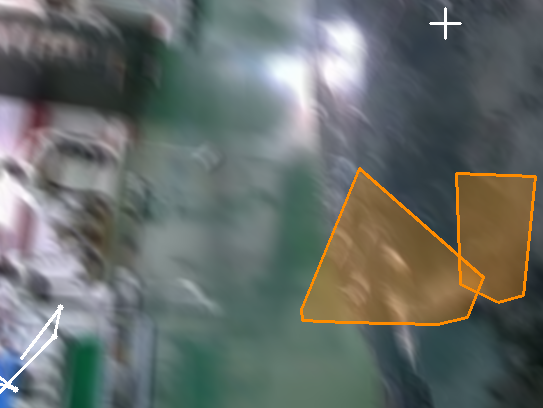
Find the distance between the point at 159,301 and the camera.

About 6.98m

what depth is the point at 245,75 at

About 5.08m

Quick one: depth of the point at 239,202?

About 4.83m

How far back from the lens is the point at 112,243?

About 4.99m

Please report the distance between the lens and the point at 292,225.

About 3.84m

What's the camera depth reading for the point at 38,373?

About 7.26m

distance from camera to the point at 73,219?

About 5.21m

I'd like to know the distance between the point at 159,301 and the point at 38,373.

About 1.28m

